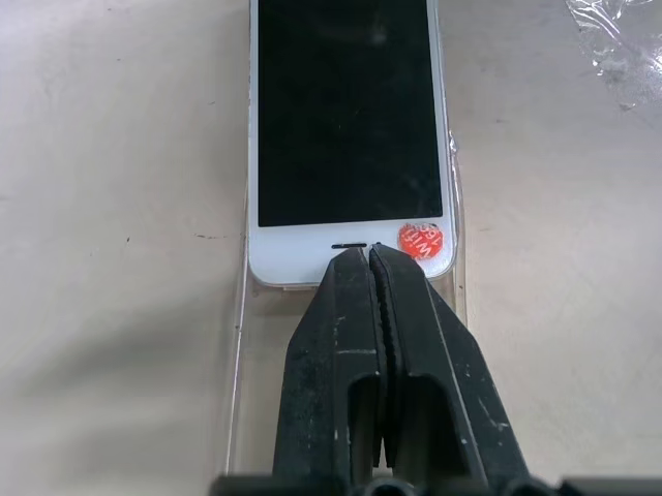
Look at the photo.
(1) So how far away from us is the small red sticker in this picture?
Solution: about 10.4cm
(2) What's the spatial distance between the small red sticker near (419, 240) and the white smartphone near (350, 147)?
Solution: about 3.1cm
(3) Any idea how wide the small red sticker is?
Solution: about 1.1cm
